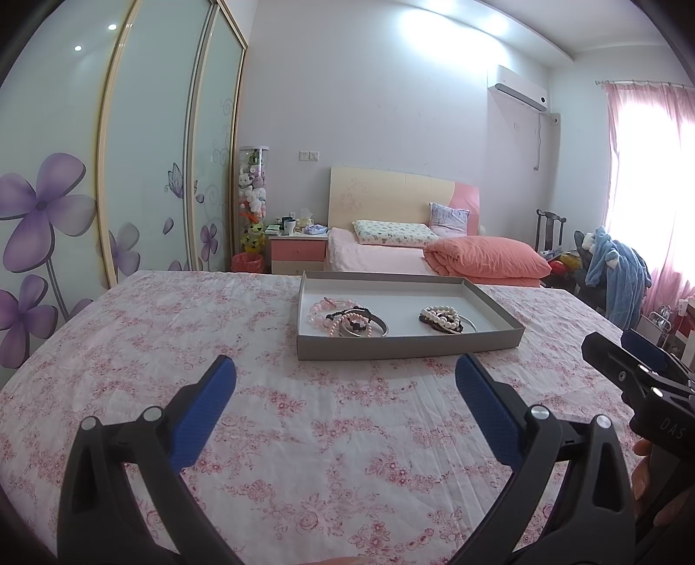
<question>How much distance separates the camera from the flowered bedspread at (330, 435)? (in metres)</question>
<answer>0.204m.</answer>
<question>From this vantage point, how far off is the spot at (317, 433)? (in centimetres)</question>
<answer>20.4cm.</answer>
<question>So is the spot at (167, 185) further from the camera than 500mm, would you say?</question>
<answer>Yes.</answer>
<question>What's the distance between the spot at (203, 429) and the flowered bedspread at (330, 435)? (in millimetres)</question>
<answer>161mm.</answer>
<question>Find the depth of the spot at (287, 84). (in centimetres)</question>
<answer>183.5cm.</answer>
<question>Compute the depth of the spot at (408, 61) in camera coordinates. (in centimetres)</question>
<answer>183.1cm.</answer>
